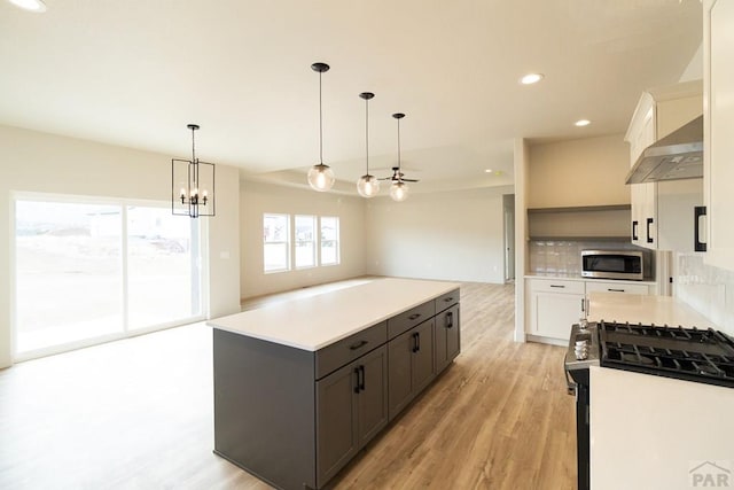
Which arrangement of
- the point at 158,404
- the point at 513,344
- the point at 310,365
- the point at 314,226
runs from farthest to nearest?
the point at 314,226
the point at 513,344
the point at 158,404
the point at 310,365

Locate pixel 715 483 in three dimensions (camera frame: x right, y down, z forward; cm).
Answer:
(84, 58, 82)

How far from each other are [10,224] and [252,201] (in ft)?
14.3

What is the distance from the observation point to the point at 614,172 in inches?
173

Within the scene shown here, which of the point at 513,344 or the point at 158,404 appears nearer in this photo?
the point at 158,404

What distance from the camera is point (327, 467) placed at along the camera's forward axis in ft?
6.11

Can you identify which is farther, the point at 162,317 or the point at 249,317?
the point at 162,317

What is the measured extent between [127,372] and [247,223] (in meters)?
4.58

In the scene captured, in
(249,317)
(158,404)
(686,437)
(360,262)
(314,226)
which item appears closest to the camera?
(686,437)

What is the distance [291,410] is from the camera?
187 cm

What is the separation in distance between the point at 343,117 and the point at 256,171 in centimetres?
365

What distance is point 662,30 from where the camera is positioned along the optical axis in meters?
2.14

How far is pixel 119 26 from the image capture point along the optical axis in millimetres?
2055

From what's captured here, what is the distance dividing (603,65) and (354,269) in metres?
9.12

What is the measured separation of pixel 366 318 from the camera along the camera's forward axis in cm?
226

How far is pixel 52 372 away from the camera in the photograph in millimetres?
3660

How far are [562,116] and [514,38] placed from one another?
1879 millimetres

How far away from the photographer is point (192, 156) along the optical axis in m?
5.43

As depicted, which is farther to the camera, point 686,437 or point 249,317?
point 249,317

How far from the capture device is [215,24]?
2.04 metres

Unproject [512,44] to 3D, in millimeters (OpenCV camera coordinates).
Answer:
(976, -1350, 2277)

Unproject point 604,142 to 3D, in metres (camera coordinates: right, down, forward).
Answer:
(3.12, -1.34, 4.43)

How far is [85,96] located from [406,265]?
8.91 meters
